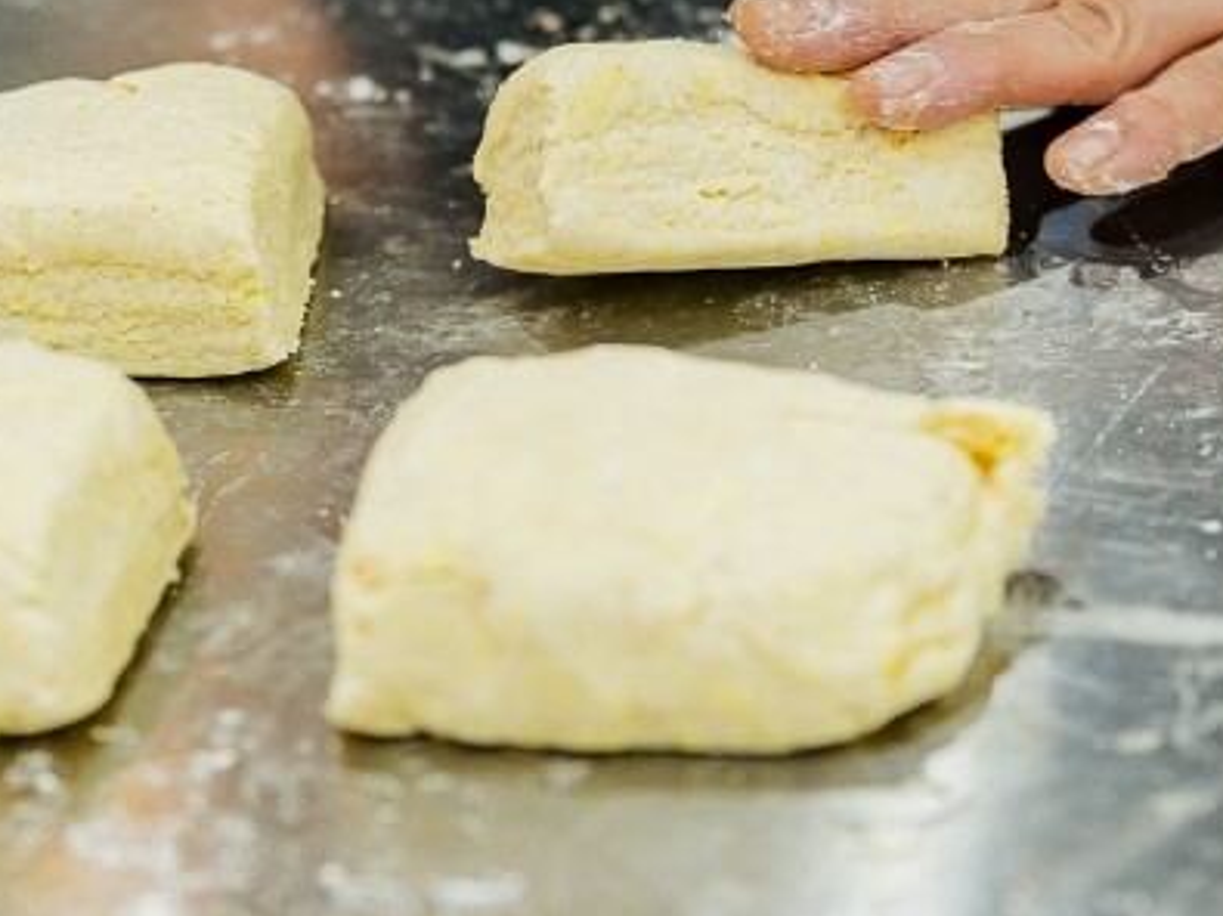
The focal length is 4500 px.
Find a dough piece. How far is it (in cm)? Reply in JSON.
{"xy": [673, 552], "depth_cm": 70.4}
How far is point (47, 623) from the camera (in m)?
0.712
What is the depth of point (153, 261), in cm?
80.3
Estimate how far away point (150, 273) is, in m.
0.805
